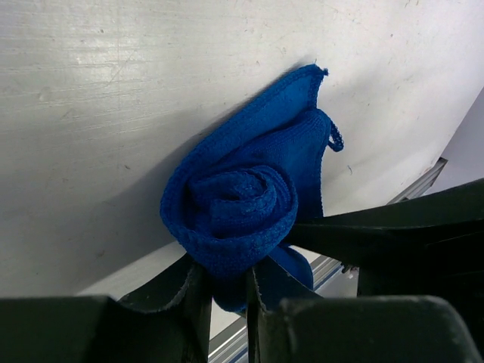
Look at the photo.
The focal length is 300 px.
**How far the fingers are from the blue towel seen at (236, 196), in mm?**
From the fingertips, the distance to the blue towel seen at (236, 196) comes to 41 mm.

